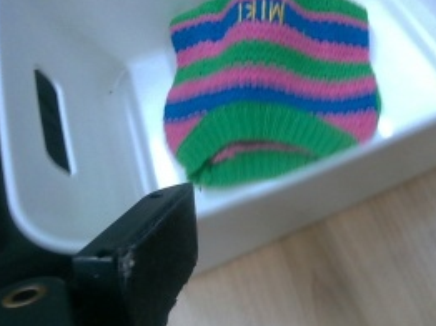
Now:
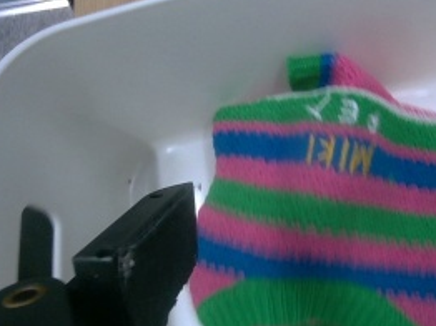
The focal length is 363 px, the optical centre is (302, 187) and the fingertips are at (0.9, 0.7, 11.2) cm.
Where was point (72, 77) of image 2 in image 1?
out of view
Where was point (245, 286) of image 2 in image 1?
[209, 118]
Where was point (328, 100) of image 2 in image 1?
out of view
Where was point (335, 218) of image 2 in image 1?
[265, 52]
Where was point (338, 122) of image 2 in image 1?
out of view
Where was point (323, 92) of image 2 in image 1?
out of view
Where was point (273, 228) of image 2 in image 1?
[223, 72]
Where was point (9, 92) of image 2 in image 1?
[13, 2]
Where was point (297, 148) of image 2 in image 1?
[232, 17]
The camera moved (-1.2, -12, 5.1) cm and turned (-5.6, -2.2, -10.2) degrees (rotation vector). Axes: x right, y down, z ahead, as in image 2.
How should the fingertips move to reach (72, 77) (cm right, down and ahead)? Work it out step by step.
Match in image 1: out of view, so can't triangulate
Estimated depth ≈ 16.0 cm
Right of the camera = (x − centre x) × depth ÷ focal length = (72 − 302) × 16.0 ÷ 363 = -10.1 cm
Down from the camera = (y − centre y) × depth ÷ focal length = (77 − 187) × 16.0 ÷ 363 = -4.8 cm
Offset = (right, down, depth) − fingertips = (-10.1, -4.8, 16.0) − (0.9, 0.7, 11.2) = (-11.0, -5.5, 4.8) cm
Between the fingers? no
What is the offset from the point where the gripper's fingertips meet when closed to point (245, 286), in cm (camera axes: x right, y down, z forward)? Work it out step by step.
Match in image 1: (209, 118)
Lens distortion: small
Corrected for the turn = (209, 118) rotated by (5.6, 2.2, 10.2) degrees = (239, 67)
Shift in y = 67 − 286 = -219 px
Pixels from centre = 67 − 187 = -120 px
Depth = (focal length × move down − pixels from centre × move ahead) ÷ shift = (363 × (-12) − (-120) × 5.1) ÷ (-219) = (-4356 − (-612)) ÷ (-219) = -3744 ÷ (-219) = 17.1 cm
Right of the camera = (x − centre x) × depth ÷ focal length = (245 − 302) × 17.1 ÷ 363 = -2.7 cm
Down from the camera = (y − centre y) × depth ÷ focal length = (286 − 187) × 17.1 ÷ 363 = 4.7 cm
Offset = (right, down, depth) − fingertips = (-2.7, 4.7, 17.1) − (0.9, 0.7, 11.2) = (-3.6, 4.0, 5.9) cm
Between the fingers? no
